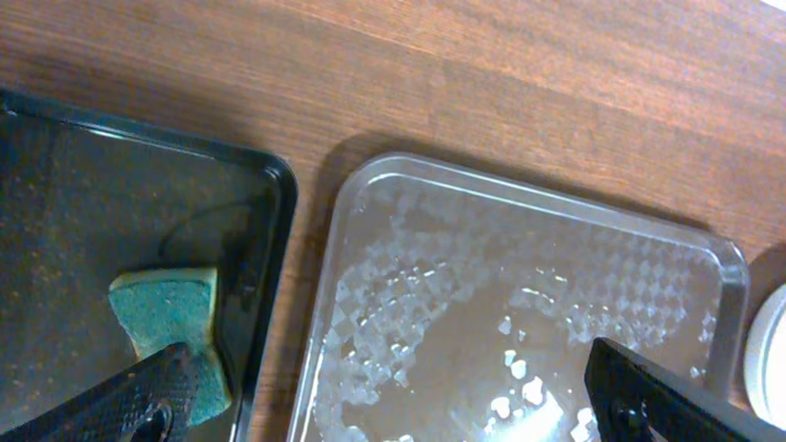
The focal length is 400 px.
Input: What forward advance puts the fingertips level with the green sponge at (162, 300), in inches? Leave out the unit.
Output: 4.5
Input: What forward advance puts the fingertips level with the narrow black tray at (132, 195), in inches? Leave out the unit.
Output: 6.3
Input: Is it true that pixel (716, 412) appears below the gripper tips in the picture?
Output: yes
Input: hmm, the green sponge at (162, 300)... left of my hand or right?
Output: left
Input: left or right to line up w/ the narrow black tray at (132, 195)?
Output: left
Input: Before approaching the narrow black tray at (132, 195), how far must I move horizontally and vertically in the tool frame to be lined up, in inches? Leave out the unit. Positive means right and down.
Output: (-6.5, 0.9)
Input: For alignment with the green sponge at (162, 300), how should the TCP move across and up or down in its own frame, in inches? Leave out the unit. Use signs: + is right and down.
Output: (-5.3, 2.8)
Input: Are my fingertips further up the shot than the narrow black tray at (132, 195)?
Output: no
